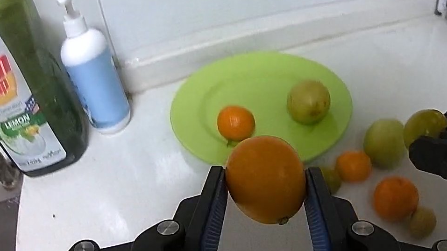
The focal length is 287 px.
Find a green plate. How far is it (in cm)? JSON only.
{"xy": [222, 88], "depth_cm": 39.3}
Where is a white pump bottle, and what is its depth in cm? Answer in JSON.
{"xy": [95, 83], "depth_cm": 28.9}
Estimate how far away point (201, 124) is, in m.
0.33
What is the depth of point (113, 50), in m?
0.37
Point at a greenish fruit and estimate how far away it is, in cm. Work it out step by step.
Location: (308, 102)
Edges: (308, 80), (308, 125)
Apparent size = 125 - 80 = 45 px
True size ≈ 5.0 cm
Depth = focal length × true size / apparent size = 287 × 5.0 / 45 = 31.9 cm
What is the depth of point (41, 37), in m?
0.24
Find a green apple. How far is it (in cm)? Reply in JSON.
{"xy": [384, 144], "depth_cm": 26.4}
